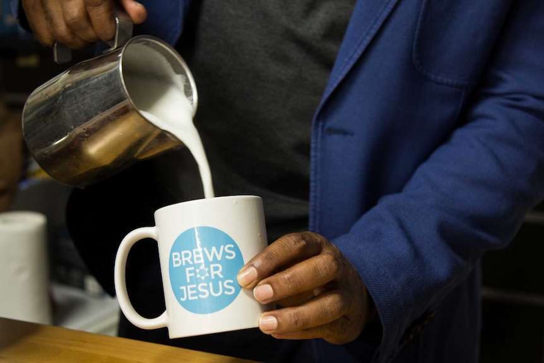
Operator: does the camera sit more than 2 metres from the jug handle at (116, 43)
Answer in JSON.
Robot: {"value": false}
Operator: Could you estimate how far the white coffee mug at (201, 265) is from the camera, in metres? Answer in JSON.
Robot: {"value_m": 0.605}
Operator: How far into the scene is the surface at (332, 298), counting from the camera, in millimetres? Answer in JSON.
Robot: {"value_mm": 639}
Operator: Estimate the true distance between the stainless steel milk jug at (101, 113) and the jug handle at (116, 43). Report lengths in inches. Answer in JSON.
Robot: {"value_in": 2.4}
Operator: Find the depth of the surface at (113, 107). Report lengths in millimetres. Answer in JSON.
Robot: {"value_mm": 698}
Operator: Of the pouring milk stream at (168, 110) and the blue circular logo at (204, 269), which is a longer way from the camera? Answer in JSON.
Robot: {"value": "pouring milk stream"}
